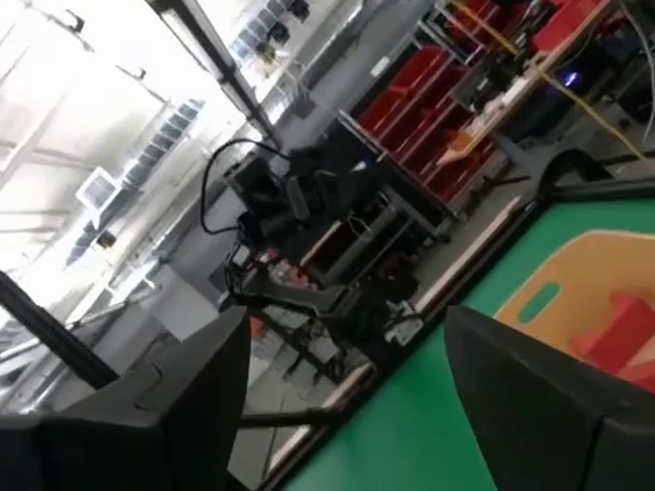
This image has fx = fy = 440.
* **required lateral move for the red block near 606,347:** right
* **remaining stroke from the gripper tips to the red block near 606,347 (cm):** 19.2
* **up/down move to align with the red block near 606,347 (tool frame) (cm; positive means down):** 13.3
